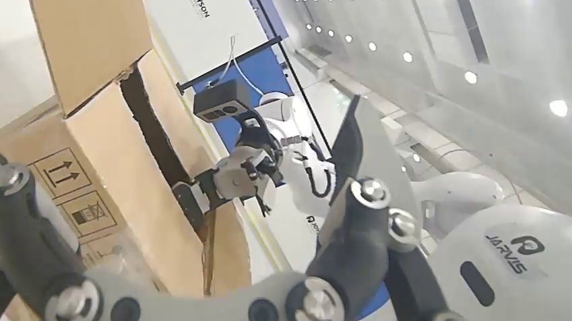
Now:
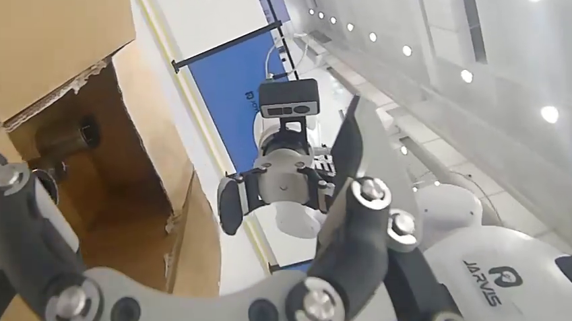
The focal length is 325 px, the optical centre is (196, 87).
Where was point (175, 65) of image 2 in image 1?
[180, 87]
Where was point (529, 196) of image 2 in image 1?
[548, 193]
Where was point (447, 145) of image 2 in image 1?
[459, 148]
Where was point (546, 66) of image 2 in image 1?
[548, 60]
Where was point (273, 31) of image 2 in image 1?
[274, 47]
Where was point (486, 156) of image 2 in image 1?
[500, 156]
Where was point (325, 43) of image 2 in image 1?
[325, 56]
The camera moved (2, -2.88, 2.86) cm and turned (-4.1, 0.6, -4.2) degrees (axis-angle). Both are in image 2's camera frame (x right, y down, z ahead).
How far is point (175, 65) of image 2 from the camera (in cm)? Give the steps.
In image 1: (180, 87)
Lens distortion: small
Without the rotation = (180, 87) rotated by (4.1, -0.6, 4.2) degrees = (177, 62)
Disparity in y = 62 − 65 = -3 px, too small to triangulate
Estimated depth ≈ 320.0 cm
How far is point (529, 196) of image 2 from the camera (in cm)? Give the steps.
In image 1: (548, 193)
Lens distortion: too large to triangulate
Estimated depth ≈ 441.9 cm
